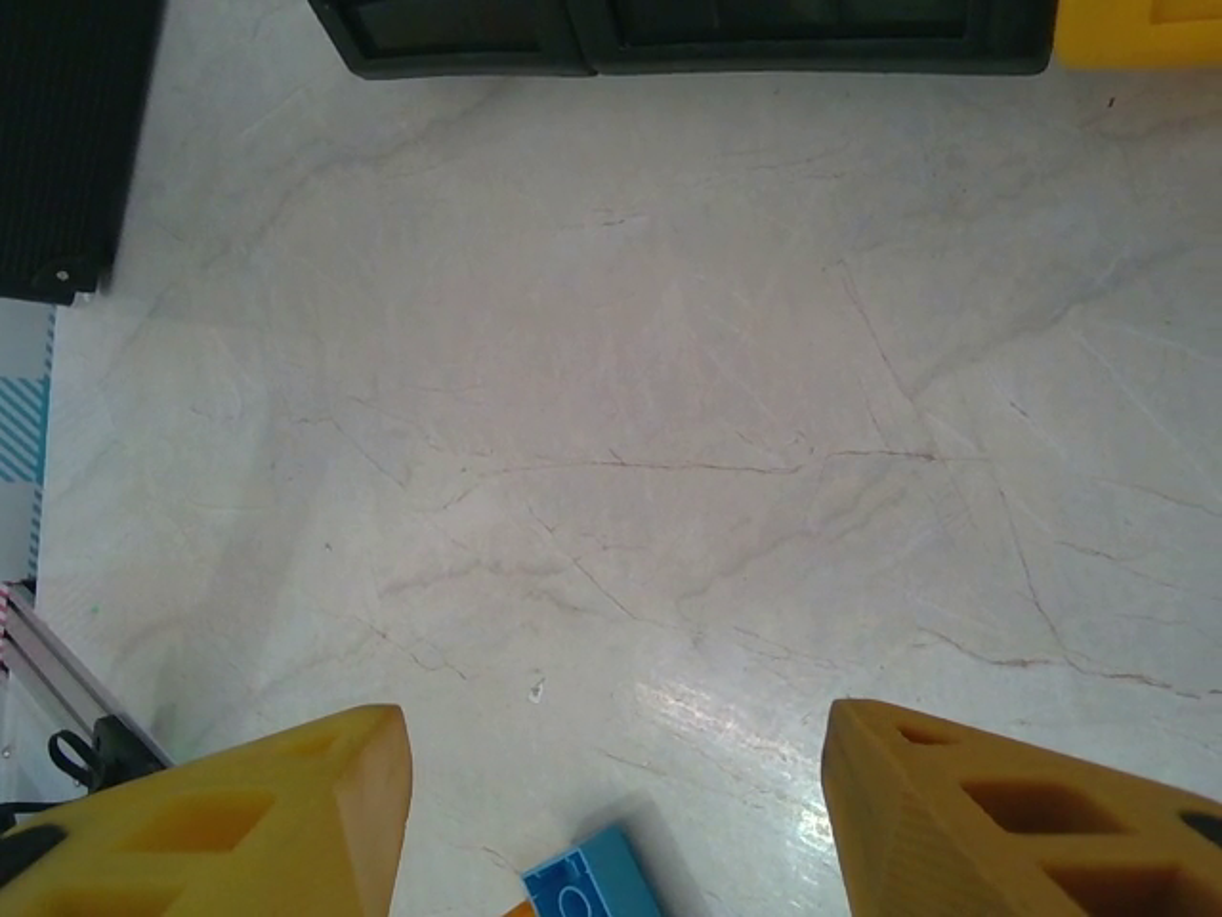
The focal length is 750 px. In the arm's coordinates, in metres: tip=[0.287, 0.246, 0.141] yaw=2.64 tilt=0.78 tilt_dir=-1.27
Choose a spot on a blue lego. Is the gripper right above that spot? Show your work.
Blue lego: pixel (596, 879)
Spot straight below the gripper: (896, 609)
Error right in the image ≈ -0.086 m
Error up in the image ≈ -0.086 m
Image right, in the arm's axes = (cos(yaw), sin(yaw)) = (cos(2.64), sin(2.64)) = (-0.877, 0.481)
Image up, in the arm's axes = (-sin(yaw), cos(yaw)) = (-0.481, -0.877)
Move = error right × image right + error up × image up = -0.086 × (-0.877, 0.481) + (-0.086) × (-0.481, -0.877) = (0.117, 0.034) m
New position = tip + move = (0.287, 0.246) + (0.117, 0.034) = (0.404, 0.280) m
Length of the move = √(0.117² + 0.034²) = 0.122 m
Lined up (within 0.02 m)? 0.122 ≥ 0.02, so no
